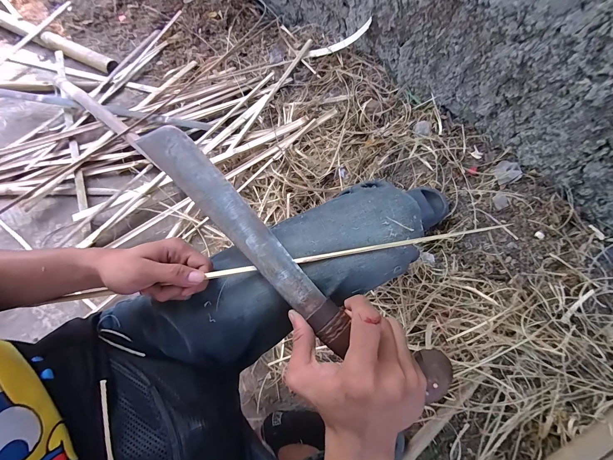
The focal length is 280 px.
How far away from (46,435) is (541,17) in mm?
1052

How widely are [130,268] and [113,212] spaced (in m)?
0.717

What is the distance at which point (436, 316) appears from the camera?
74.4 cm

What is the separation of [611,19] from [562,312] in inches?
24.84

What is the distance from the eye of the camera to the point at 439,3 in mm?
751

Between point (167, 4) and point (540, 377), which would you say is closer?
point (540, 377)

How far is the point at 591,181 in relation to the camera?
74.0 cm

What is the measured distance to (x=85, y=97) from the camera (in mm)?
1014

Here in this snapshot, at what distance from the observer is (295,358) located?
25.5cm

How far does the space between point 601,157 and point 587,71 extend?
211mm

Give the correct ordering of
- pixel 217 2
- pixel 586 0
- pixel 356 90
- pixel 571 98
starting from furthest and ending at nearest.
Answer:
pixel 217 2 > pixel 356 90 > pixel 571 98 > pixel 586 0

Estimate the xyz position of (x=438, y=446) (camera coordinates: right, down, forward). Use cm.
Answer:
(31.2, 51.0, 66.9)

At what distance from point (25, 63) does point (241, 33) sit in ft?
3.143

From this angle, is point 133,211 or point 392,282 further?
point 133,211

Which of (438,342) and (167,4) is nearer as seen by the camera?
(438,342)

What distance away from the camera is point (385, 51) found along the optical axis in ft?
3.169

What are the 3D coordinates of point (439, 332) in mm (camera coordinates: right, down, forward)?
(337, 258, 718)

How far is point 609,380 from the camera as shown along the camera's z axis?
0.660 metres

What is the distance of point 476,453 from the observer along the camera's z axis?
2.129 feet

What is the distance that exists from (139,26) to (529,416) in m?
1.933

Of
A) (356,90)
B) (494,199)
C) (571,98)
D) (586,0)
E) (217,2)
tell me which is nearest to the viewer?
(586,0)

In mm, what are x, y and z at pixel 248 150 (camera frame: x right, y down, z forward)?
(-190, -259, 930)

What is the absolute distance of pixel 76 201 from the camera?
0.925 m
